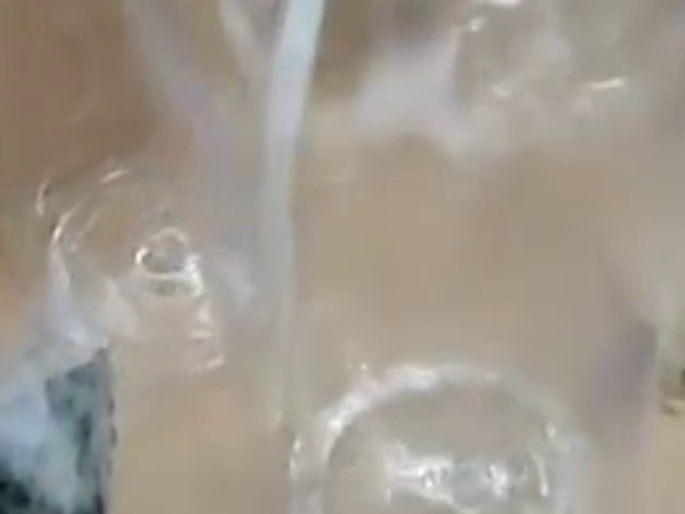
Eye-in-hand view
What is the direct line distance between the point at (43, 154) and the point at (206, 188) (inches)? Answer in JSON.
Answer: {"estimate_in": 1.0}
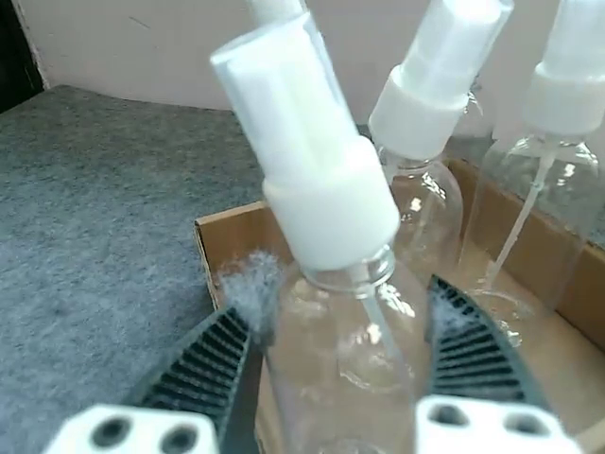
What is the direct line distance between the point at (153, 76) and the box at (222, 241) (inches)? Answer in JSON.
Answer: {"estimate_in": 10.8}
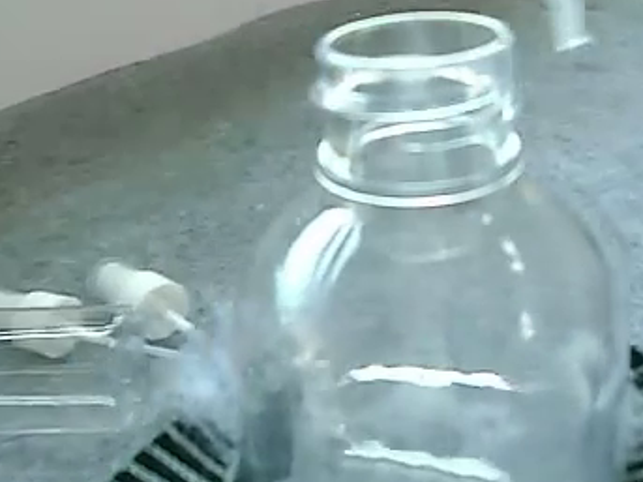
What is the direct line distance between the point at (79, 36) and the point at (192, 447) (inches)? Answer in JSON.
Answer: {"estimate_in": 17.5}
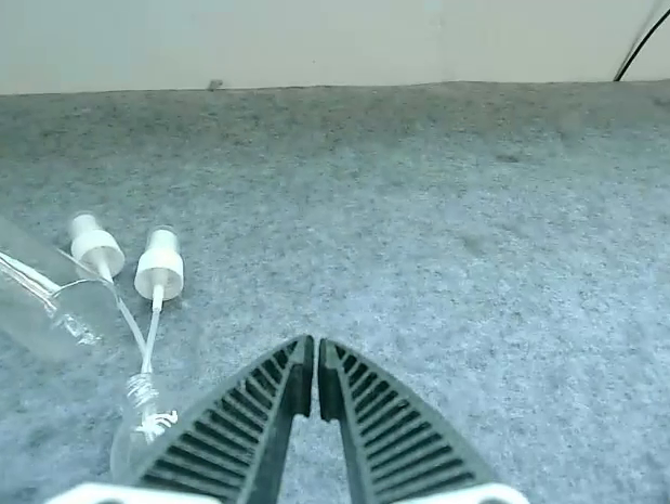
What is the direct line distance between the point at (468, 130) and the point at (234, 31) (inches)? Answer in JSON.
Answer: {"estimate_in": 8.0}
